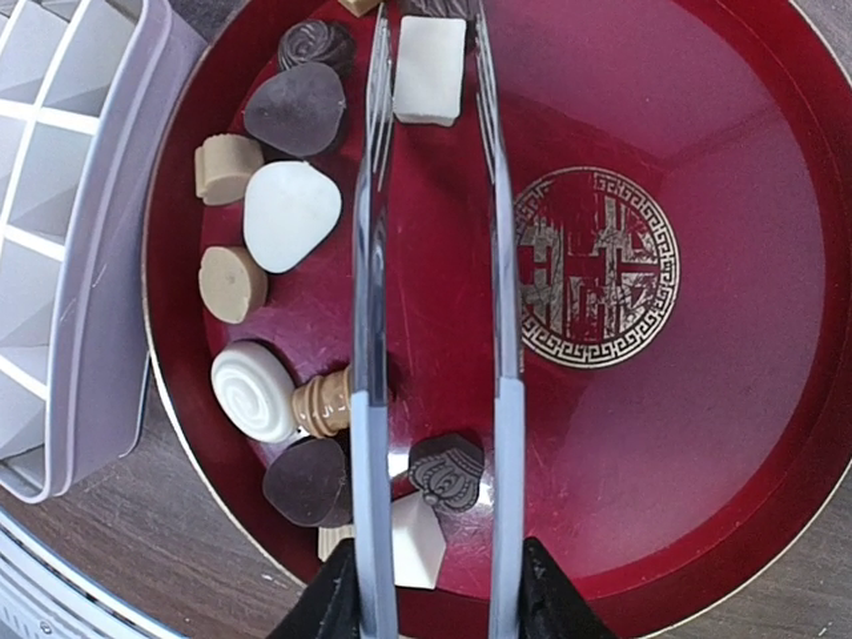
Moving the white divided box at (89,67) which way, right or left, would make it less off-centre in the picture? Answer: Right.
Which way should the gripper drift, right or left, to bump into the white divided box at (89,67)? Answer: Left.
